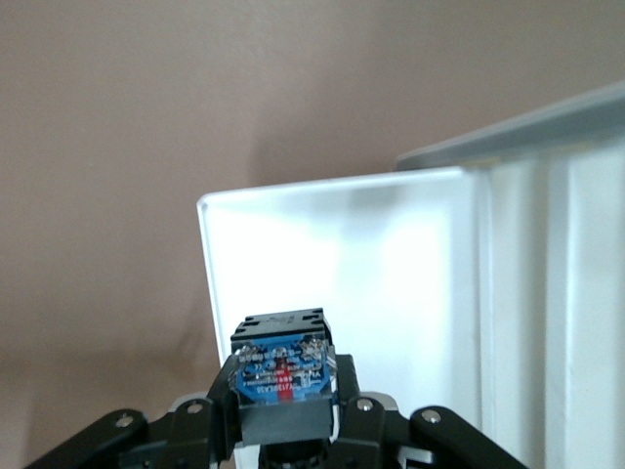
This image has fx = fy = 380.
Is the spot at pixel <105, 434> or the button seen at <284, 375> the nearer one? spot at pixel <105, 434>
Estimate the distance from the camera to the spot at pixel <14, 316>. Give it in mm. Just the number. 345
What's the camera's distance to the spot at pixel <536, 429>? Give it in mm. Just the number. 328
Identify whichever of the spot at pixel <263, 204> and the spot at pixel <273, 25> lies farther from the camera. spot at pixel <273, 25>
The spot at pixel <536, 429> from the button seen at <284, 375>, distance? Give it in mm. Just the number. 312
